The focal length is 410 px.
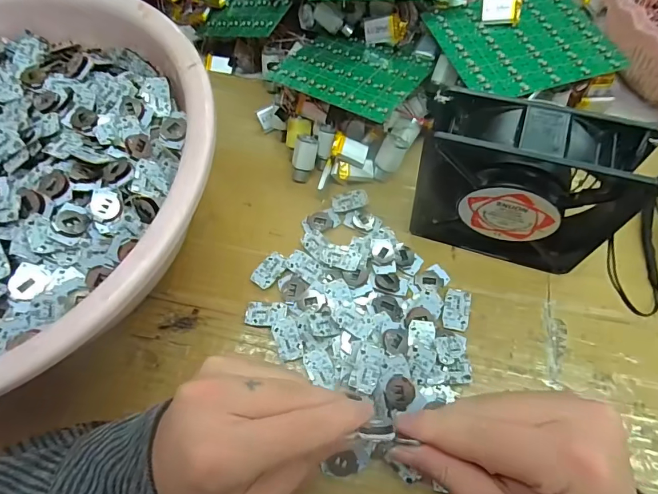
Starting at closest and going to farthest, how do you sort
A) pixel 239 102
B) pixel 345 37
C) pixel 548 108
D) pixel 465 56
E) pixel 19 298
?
pixel 548 108
pixel 19 298
pixel 465 56
pixel 345 37
pixel 239 102

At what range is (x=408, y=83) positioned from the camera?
32.1 cm

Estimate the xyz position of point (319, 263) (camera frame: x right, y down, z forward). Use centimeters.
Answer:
(-0.7, 1.3, 31.8)

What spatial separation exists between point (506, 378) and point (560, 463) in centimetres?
12.0

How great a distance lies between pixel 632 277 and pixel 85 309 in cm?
35.9

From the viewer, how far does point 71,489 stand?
0.205 m

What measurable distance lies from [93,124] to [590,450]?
1.143ft

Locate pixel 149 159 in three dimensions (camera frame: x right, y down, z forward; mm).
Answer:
(-125, -61, 290)

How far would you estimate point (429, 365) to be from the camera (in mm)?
261

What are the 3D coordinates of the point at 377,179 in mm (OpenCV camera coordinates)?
(42, -58, 350)

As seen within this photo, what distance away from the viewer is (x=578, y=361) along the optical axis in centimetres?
27.7

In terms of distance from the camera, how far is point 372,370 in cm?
26.8

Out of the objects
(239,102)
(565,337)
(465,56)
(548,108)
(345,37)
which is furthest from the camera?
(239,102)

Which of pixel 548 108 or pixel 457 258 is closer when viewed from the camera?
pixel 548 108

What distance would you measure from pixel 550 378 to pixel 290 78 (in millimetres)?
289

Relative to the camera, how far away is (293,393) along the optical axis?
199 mm

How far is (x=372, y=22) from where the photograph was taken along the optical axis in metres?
0.351

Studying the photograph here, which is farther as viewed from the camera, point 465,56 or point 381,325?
point 465,56

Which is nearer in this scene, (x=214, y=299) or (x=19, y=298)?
(x=19, y=298)

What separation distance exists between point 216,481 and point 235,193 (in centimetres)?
24.3

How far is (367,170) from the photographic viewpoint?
34.6cm

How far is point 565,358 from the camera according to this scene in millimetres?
278

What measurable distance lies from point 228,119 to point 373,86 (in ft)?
0.499
